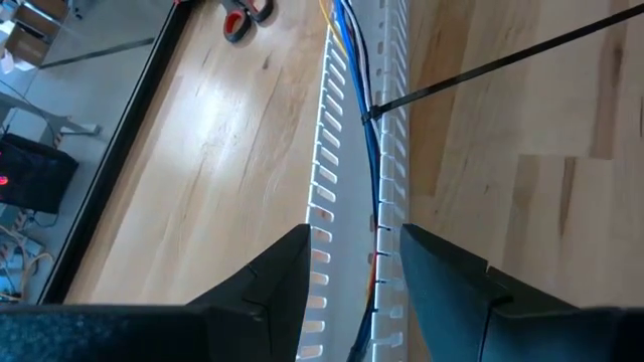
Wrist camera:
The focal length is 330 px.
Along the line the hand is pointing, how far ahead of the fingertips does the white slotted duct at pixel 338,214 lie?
About 0.104 m, forward only.
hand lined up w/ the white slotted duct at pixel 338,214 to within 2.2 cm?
no
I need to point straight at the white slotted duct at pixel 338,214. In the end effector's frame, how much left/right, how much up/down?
It's 0.001 m to the left and 0.040 m down in the gripper's frame.
